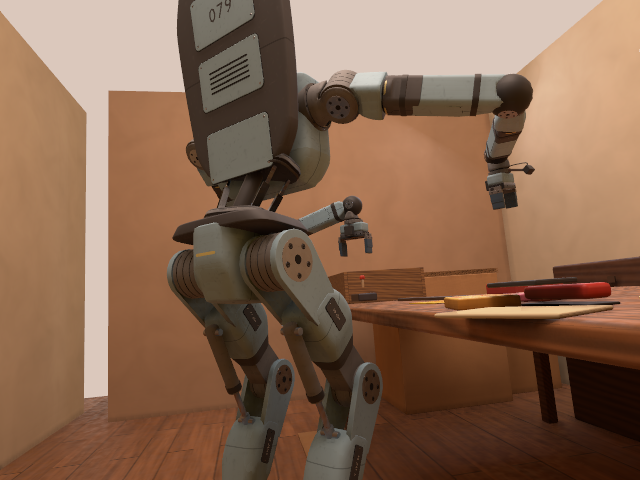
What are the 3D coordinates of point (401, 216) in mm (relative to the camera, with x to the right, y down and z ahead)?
(701, -202, 3483)

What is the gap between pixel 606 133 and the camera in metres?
2.585

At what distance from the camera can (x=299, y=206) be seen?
10.947ft

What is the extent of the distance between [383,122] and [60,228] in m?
2.700

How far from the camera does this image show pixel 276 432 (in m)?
1.267

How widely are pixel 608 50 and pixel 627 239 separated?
1.191 meters

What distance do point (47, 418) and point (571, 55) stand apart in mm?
4286

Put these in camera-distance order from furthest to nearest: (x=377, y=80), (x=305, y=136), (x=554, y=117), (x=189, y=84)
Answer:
1. (x=554, y=117)
2. (x=189, y=84)
3. (x=305, y=136)
4. (x=377, y=80)

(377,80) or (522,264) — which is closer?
(377,80)

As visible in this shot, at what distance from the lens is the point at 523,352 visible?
290.1cm

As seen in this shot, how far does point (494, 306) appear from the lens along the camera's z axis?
854mm

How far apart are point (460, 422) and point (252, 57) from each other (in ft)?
7.240

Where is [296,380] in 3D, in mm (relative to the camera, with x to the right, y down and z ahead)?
(-181, 1084, 3127)

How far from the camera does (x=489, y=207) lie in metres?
3.646

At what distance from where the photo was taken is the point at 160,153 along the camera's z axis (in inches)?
126.04

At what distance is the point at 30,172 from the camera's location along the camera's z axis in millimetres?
2548

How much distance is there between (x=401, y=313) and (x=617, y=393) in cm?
161.8

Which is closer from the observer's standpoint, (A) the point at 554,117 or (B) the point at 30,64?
(B) the point at 30,64

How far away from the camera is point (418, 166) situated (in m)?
3.582

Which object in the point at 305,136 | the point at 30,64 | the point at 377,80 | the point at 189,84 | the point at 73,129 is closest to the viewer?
the point at 377,80

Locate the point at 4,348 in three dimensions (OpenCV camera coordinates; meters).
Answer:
(-1.708, 0.587, 2.193)

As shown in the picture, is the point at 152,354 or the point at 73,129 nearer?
the point at 152,354

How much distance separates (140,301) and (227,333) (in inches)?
83.46
